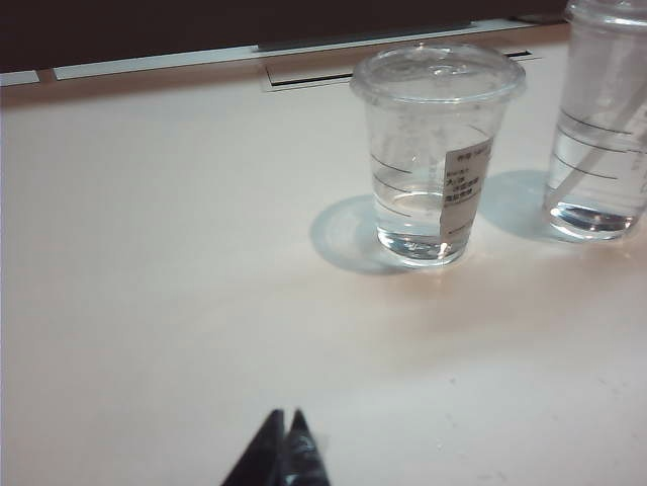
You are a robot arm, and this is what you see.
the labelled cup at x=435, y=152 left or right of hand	right
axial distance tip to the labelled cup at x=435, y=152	7.1 in
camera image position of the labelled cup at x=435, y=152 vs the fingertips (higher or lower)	higher
